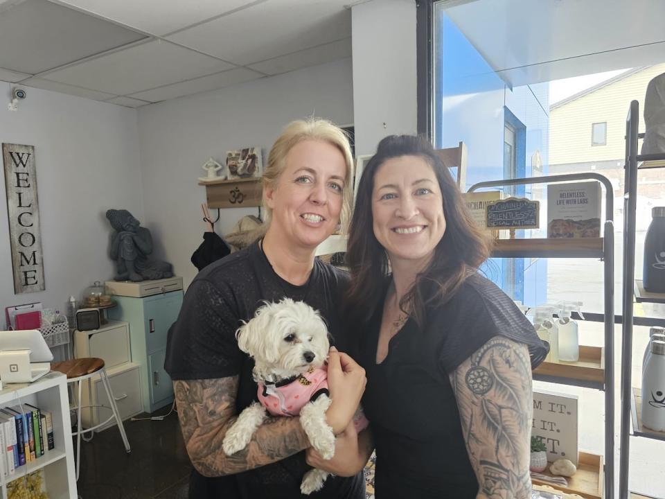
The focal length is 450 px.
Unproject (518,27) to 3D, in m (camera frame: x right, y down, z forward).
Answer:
(0.89, -1.06, 2.16)

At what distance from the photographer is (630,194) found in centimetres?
146

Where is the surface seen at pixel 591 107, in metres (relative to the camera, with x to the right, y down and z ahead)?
(1.10, -0.60, 1.92)

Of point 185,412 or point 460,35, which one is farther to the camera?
point 460,35

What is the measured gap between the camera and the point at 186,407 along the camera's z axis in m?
1.00

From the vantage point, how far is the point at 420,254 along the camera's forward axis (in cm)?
105

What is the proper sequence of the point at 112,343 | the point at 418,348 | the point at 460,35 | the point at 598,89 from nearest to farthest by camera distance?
the point at 418,348
the point at 598,89
the point at 460,35
the point at 112,343

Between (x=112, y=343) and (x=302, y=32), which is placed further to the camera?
(x=112, y=343)

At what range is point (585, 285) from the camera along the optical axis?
6.26ft

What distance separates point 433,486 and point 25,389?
2.20m

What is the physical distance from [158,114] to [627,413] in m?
4.19

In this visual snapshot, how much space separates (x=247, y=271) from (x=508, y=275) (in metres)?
1.53

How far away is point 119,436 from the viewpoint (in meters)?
3.62

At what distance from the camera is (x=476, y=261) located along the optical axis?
3.52ft

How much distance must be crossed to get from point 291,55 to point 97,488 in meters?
3.13

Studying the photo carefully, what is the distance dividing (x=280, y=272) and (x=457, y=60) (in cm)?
179

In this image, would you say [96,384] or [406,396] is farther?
[96,384]

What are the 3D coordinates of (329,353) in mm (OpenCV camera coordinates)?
(-7, 243, 1056)

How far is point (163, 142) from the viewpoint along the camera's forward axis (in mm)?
4246

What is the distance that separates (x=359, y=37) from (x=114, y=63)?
1762mm

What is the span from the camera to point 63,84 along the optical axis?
3.54 meters

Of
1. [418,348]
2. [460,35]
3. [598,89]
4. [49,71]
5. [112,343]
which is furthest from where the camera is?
[112,343]

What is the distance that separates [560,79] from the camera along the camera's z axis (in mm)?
2020
